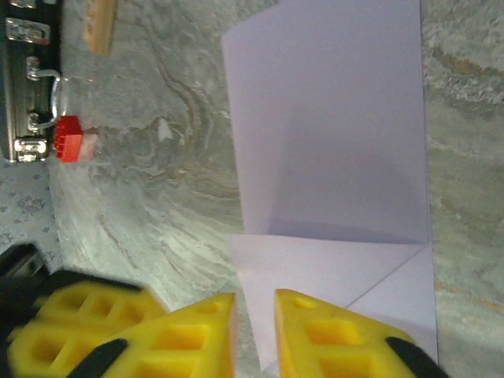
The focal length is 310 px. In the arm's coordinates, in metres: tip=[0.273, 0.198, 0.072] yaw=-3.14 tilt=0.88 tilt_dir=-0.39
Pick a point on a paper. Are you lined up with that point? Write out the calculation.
Paper: pixel (324, 72)
Going straight down, the gripper lands at: (356, 257)
Error right in the image: about -0.015 m
Error up in the image: about 0.078 m
Image right, in the arm's axes = (cos(yaw), sin(yaw)) = (cos(-3.14), sin(-3.14)) = (-1.000, -0.002)
Image up, in the arm's axes = (-sin(yaw), cos(yaw)) = (0.002, -1.000)
Move = error right * image right + error up * image up = -0.015 * (-1.000, -0.002) + 0.078 * (0.002, -1.000) = (0.015, -0.078) m
Target = tip + move = (0.273, 0.198) + (0.015, -0.078) = (0.288, 0.120) m
Distance to move = sqrt(0.015^2 + (-0.078)^2) = 0.079 m
Lined up (within 0.02 m)? 0.079 >= 0.02, so no
